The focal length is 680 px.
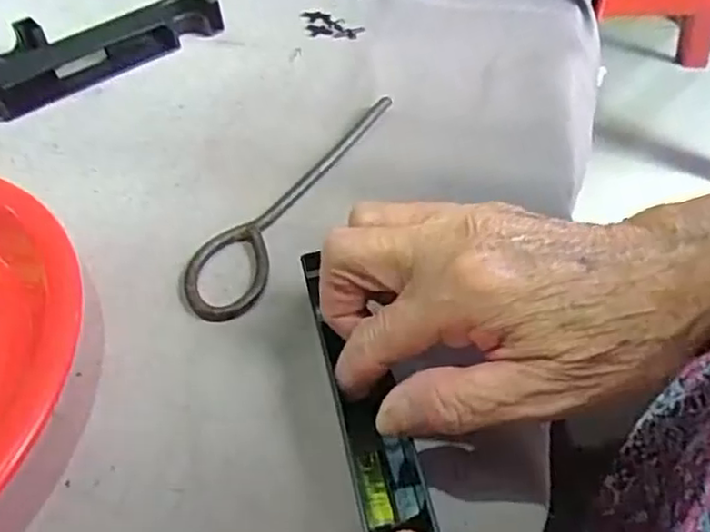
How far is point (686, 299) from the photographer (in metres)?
0.22

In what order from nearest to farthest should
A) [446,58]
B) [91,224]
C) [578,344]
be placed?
[578,344], [91,224], [446,58]

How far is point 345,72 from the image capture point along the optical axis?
45.5 centimetres

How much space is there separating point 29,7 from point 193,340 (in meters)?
0.39

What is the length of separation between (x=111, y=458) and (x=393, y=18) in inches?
14.08

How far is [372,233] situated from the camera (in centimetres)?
24.9

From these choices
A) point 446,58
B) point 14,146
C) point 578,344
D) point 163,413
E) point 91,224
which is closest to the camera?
point 578,344

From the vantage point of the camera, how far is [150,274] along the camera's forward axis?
1.117 feet

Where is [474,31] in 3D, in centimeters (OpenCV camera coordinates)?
(8.0, -15.8, 46.5)

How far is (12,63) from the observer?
0.44m

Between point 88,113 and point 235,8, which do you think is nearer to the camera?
point 88,113

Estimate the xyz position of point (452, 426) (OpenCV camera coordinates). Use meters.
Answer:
(0.032, 0.053, 0.223)

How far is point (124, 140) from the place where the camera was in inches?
16.07

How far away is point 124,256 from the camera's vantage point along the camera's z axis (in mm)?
351

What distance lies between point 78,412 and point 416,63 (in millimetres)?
304

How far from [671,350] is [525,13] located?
0.32m

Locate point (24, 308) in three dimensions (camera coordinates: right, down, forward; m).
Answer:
(-0.155, 0.020, 0.315)

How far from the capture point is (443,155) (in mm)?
395

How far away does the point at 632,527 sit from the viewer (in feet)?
1.15

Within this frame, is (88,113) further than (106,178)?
Yes

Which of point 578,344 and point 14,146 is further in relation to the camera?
point 14,146

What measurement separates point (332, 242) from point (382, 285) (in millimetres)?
24
